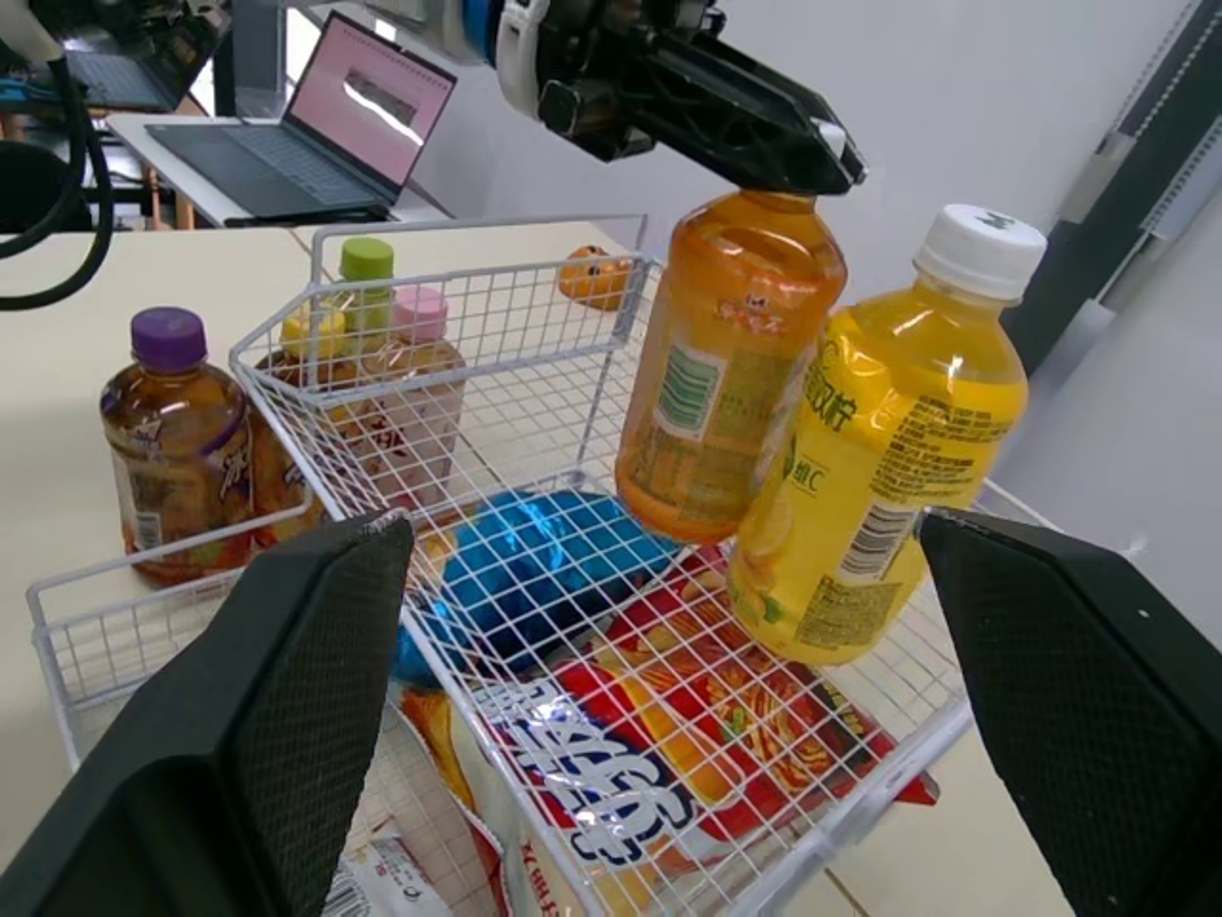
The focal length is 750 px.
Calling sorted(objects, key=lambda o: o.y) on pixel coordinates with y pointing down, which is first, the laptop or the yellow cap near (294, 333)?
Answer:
the laptop
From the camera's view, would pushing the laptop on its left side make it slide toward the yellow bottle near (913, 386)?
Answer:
yes
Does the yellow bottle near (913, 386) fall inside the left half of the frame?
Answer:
no
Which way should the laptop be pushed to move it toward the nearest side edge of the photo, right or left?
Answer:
left
